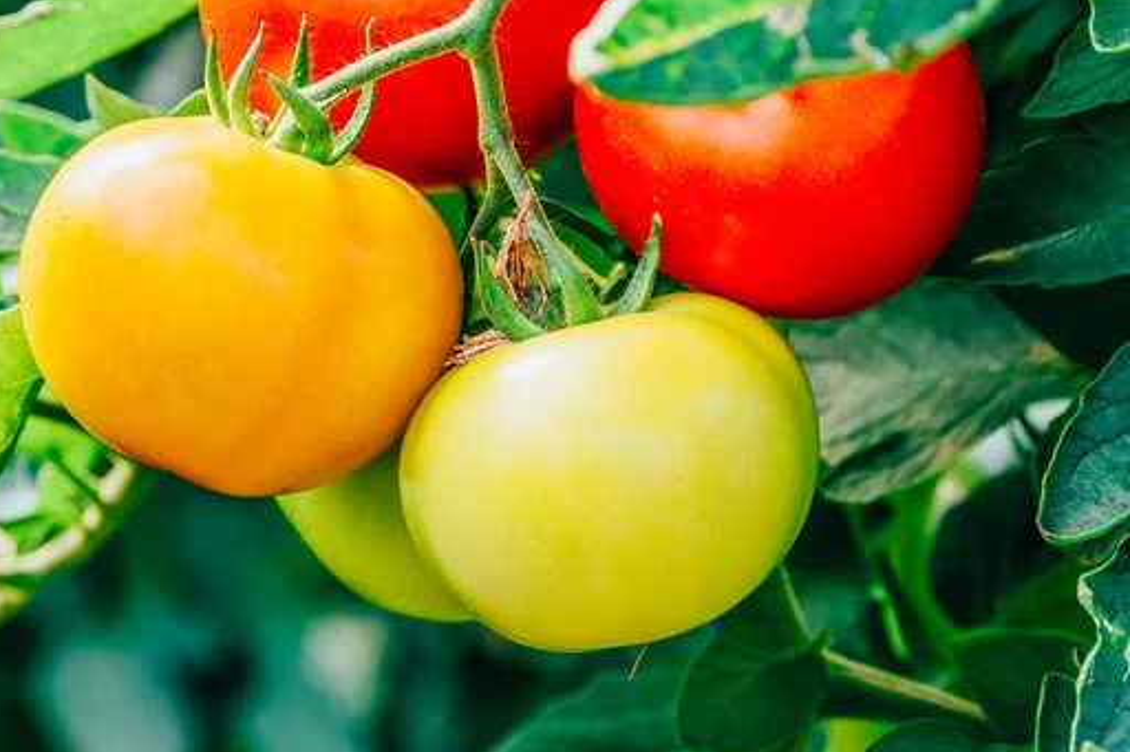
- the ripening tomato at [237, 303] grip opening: 69 millimeters.
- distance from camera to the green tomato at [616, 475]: 423 millimeters.
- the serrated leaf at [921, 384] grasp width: 36 millimeters.
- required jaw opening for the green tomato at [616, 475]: 65 millimeters.
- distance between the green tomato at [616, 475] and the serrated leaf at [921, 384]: 170 millimeters.
